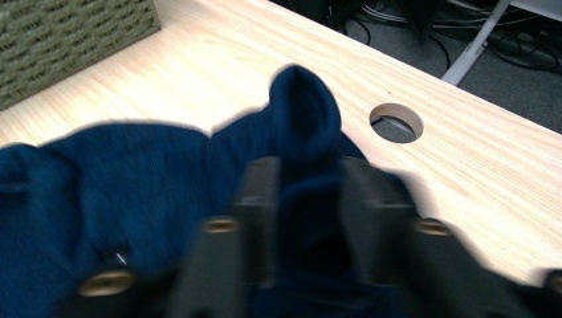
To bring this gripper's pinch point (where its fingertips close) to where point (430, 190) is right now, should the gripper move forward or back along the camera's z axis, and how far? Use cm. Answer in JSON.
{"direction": "forward", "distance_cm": 11.9}

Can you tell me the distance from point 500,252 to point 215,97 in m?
0.27

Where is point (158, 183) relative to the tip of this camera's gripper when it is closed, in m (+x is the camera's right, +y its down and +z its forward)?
(-0.101, 0.012, 0.104)

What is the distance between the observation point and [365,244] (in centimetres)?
7.9

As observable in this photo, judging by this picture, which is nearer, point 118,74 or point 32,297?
point 32,297

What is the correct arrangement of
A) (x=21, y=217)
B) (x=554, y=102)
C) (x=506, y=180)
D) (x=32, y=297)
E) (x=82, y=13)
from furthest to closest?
(x=554, y=102)
(x=82, y=13)
(x=506, y=180)
(x=21, y=217)
(x=32, y=297)

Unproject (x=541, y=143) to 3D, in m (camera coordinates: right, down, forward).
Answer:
(0.233, -0.013, 0.255)

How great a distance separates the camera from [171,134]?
0.25 m

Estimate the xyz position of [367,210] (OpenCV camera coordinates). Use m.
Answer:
(0.023, 0.014, 0.077)

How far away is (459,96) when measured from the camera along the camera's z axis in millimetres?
289

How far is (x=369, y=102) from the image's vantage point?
0.28 meters

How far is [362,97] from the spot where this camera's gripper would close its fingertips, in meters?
0.20

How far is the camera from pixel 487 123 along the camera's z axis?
10.56 inches

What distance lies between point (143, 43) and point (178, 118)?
0.449 ft

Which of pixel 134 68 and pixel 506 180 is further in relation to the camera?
pixel 134 68

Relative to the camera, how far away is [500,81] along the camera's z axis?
1449mm

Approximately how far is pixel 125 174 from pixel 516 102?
171.9cm

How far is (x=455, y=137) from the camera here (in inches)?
10.23

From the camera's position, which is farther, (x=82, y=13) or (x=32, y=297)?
(x=82, y=13)

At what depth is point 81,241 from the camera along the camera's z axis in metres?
0.20

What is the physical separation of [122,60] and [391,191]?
34.0 cm

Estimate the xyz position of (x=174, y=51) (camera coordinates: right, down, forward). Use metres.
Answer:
(-0.122, -0.123, 0.328)

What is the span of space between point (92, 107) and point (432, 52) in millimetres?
1677

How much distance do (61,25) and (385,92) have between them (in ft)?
1.06

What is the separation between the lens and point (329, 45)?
1.084 ft

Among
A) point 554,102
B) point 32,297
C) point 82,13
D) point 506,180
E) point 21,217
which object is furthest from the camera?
point 554,102

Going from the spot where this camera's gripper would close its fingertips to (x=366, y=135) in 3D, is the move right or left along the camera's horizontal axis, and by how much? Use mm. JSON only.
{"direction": "right", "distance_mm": 69}
